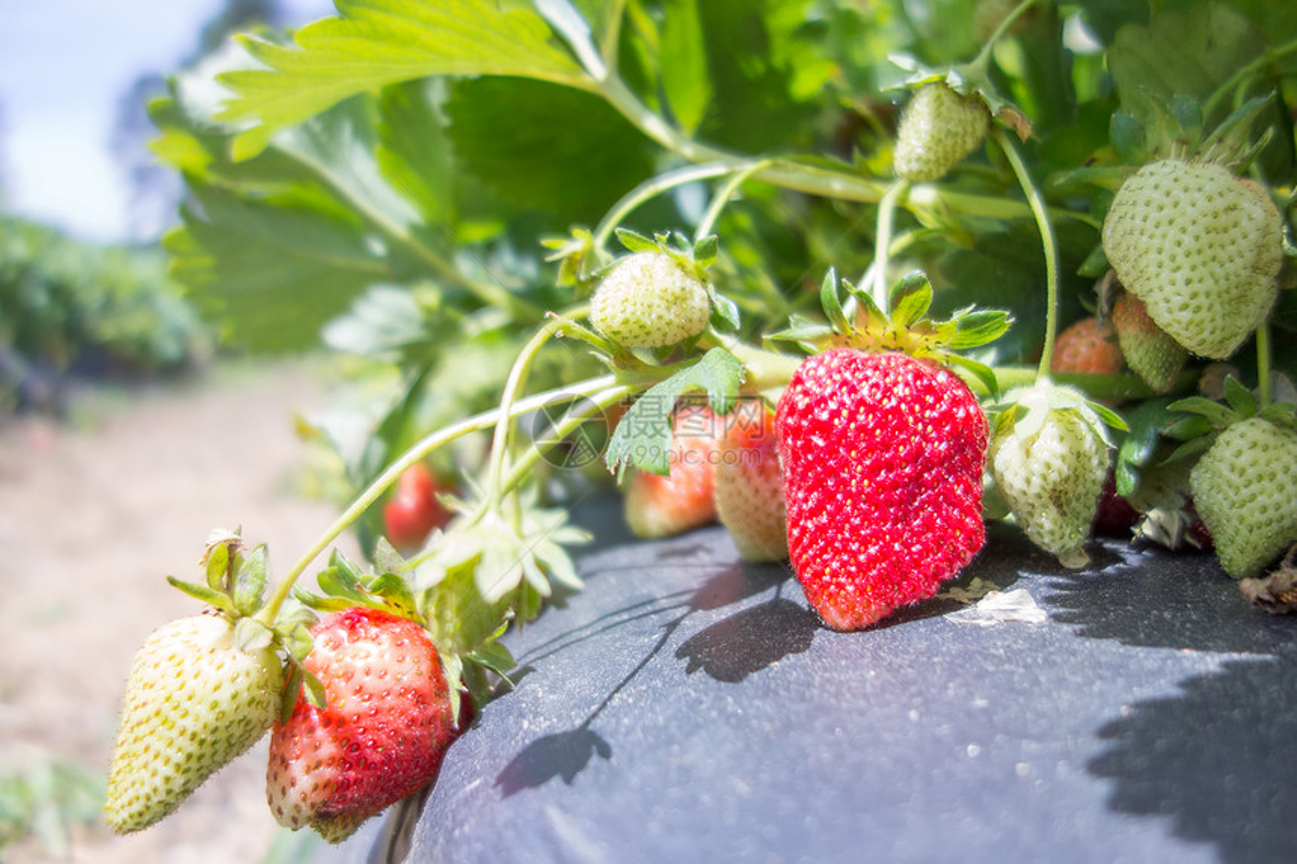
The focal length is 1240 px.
the ripe red strawberry at x=878, y=481 distance from lens: 18.8 cm.
sensor-to-strawberry calyx at x=898, y=326 distance: 19.3 cm.
the spot at pixel x=768, y=511 vs the strawberry stem at x=410, y=460 closest: The strawberry stem at x=410, y=460.
the green serrated leaf at x=659, y=406-to-green stem at x=803, y=171 depth gap: 4.8 cm.
distant one of the spot at pixel x=733, y=471, the unripe green strawberry at x=187, y=716: The spot at pixel x=733, y=471.
distance from camera to the spot at pixel x=445, y=668: 19.9 cm.
